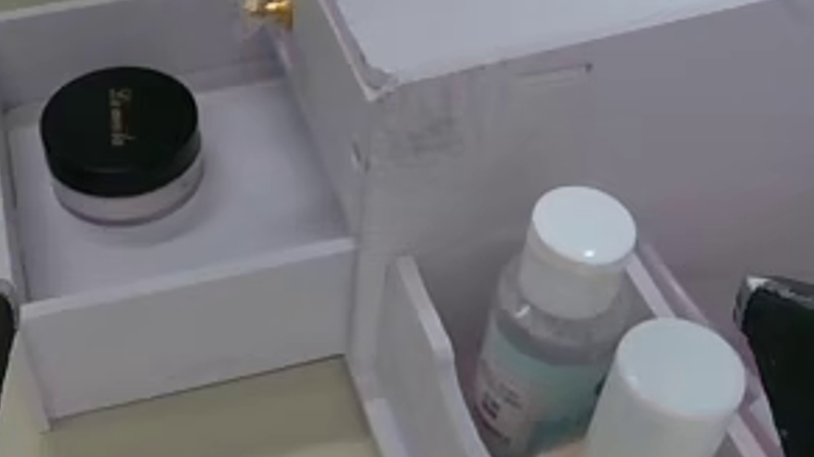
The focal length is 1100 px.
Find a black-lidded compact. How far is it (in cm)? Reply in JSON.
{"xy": [121, 129], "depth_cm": 36.2}
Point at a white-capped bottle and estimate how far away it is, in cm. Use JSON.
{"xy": [678, 380], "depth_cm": 20.6}
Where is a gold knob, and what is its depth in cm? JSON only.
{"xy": [274, 9], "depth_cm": 33.3}
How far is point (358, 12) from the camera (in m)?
0.275
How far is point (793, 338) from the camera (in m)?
0.094
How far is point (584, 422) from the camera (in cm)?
25.9
